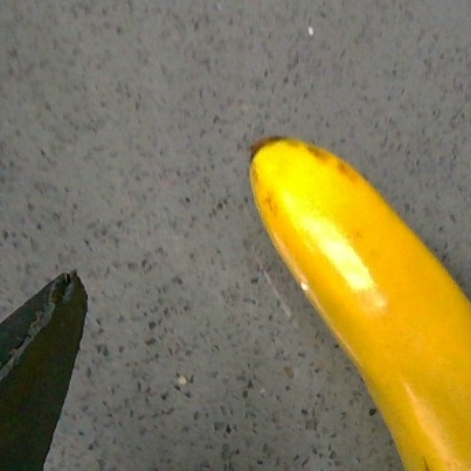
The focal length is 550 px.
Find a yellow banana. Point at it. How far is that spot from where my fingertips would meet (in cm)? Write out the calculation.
Where the fingertips would meet: at (287, 282), depth ≈ 10.0 cm
Yellow banana: at (460, 414), depth ≈ 13.5 cm
Ahead = object depth - fingertip depth = 13.5 - 10.0 = 3.5 cm
Right of the fingertips ≈ 4.6 cm
Down from the fingertips ≈ 4.1 cm
Total distance = √(ahead² + right² + down²) = √(3.5² + 4.6² + 4.1²) = 7.1 cm
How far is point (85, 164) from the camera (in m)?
0.198
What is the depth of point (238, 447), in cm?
16.1
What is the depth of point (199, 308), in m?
0.178
